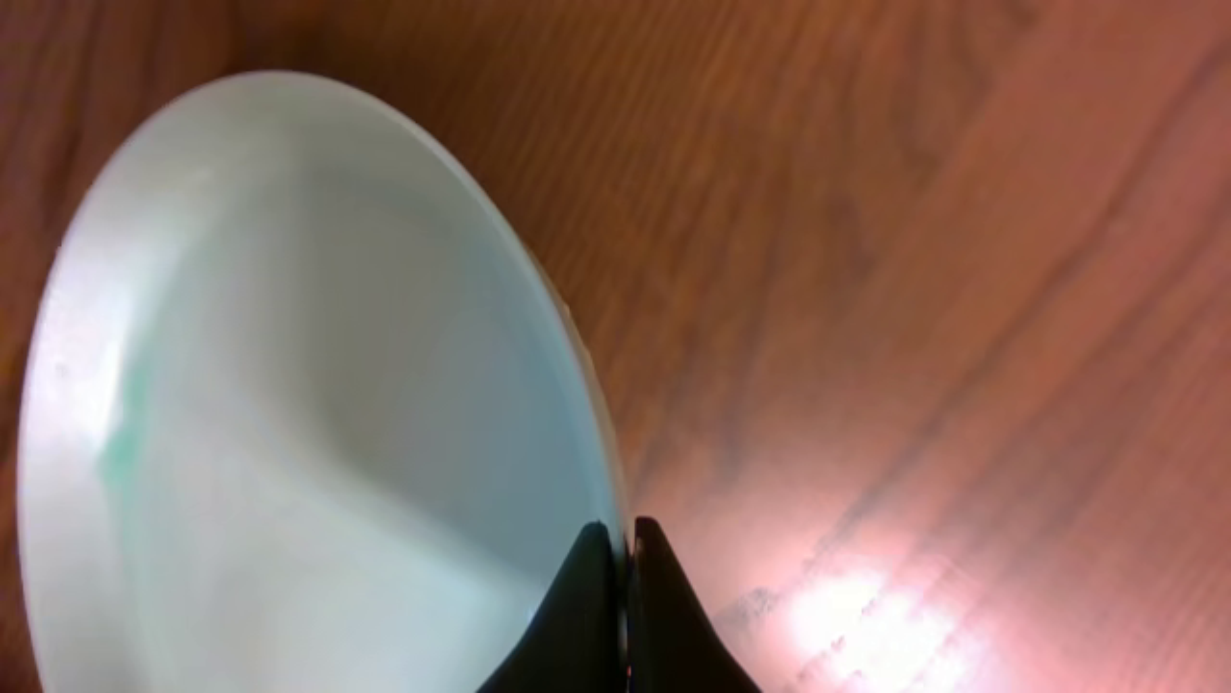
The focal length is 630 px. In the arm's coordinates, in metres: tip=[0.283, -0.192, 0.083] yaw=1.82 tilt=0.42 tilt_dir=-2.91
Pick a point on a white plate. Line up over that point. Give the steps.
White plate: pixel (322, 470)
Going straight down, the gripper lands at: (607, 459)
Error right in the image ≈ -0.059 m
Error up in the image ≈ 0.008 m
Image right, in the arm's axes = (cos(yaw), sin(yaw)) = (cos(1.82), sin(1.82)) = (-0.247, 0.969)
Image up, in the arm's axes = (-sin(yaw), cos(yaw)) = (-0.969, -0.247)
Move = error right × image right + error up × image up = -0.059 × (-0.247, 0.969) + 0.008 × (-0.969, -0.247) = (0.007, -0.059) m
New position = tip + move = (0.283, -0.192) + (0.007, -0.059) = (0.290, -0.251) m
Distance to move = √(0.007² + (-0.059)²) = 0.059 m
Lined up to begin with (within 0.02 m)? 0.059 ≥ 0.02, so no
